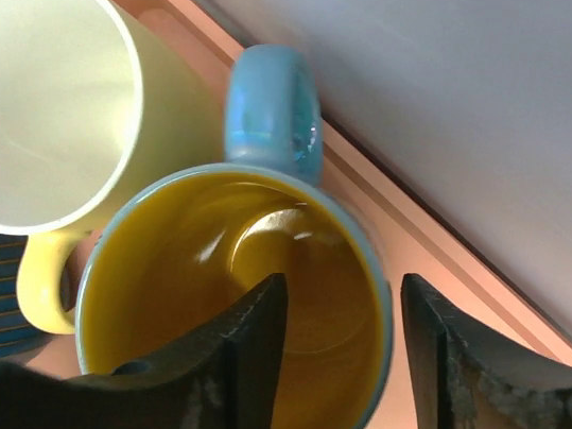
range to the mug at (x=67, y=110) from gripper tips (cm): 13.5
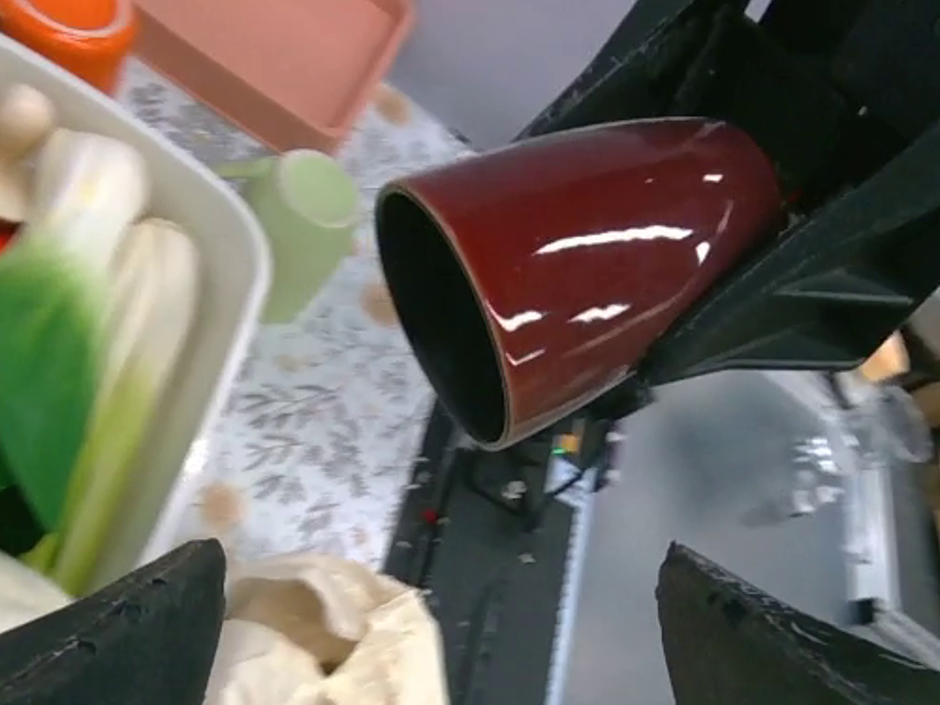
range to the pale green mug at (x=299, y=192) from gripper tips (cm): 39.0
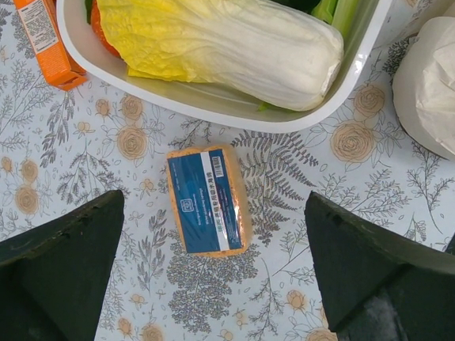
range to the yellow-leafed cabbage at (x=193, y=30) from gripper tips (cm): 16.5
